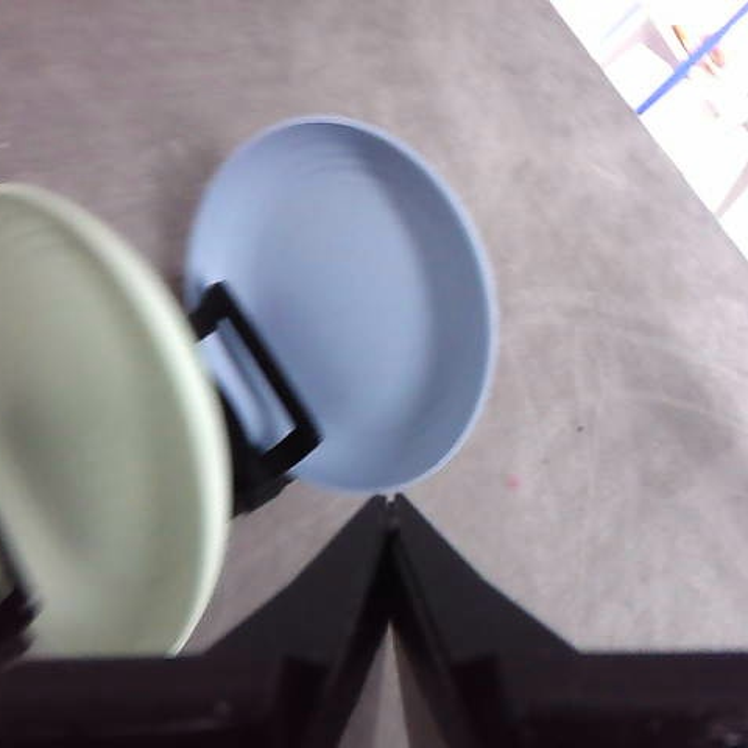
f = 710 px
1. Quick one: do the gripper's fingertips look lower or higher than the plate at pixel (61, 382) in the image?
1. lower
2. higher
1
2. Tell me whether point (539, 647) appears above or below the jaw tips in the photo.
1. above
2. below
2
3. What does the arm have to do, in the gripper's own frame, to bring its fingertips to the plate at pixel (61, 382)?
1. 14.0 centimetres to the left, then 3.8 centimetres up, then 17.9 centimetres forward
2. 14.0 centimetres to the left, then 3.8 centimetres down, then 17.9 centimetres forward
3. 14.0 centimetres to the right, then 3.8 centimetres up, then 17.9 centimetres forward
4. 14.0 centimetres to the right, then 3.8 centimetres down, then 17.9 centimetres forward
2
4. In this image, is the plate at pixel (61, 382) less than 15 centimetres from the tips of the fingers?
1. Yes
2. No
2
